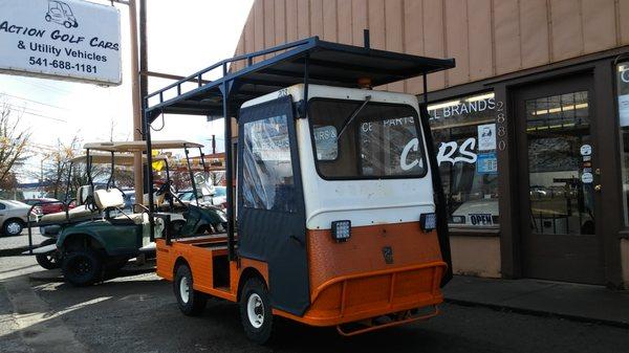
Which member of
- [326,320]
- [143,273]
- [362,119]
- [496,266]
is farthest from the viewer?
[143,273]

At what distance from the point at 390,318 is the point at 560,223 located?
3.34m

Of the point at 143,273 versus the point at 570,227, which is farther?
the point at 143,273

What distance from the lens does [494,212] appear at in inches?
318

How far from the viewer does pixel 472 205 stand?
8422 millimetres

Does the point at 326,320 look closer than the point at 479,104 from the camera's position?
Yes

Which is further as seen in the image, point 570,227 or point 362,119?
point 570,227

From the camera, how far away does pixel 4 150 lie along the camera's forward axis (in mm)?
35094

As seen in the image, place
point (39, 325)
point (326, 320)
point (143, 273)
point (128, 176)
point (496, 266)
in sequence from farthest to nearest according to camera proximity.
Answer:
point (128, 176)
point (143, 273)
point (496, 266)
point (39, 325)
point (326, 320)

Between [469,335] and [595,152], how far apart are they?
301 centimetres

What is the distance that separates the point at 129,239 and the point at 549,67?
6952 millimetres

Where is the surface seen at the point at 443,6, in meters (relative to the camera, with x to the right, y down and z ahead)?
(1.98, -2.60, 8.50)

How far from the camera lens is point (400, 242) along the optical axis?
4.93 metres

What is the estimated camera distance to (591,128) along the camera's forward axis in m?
6.88

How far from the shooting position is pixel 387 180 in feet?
16.6

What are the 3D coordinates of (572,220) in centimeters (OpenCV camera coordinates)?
(335, 57, 719)

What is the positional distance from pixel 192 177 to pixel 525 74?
5815 mm

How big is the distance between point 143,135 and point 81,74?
5.78 ft

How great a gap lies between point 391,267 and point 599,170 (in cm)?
354

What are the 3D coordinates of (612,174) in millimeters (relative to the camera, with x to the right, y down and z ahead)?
(3524, -25, 6551)

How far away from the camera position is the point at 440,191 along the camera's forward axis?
18.2 feet

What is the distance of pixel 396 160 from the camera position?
5.26 metres

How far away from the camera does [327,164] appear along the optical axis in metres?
4.72
